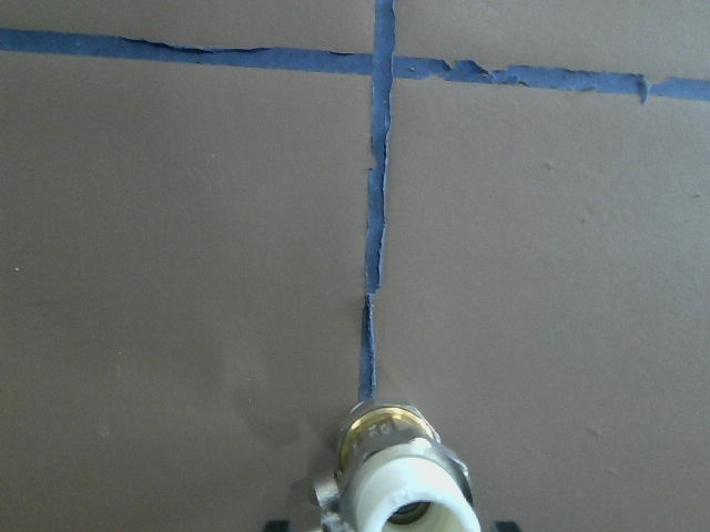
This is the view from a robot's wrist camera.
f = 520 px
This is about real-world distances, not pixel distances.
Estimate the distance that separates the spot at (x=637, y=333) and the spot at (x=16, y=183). 291 mm.
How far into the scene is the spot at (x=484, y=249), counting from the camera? 240 mm.
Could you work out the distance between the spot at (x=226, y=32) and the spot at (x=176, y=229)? 91 mm.
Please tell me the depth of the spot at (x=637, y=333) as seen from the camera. 246 mm.
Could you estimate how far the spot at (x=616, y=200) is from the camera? 245 mm.
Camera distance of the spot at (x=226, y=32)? 232 mm.
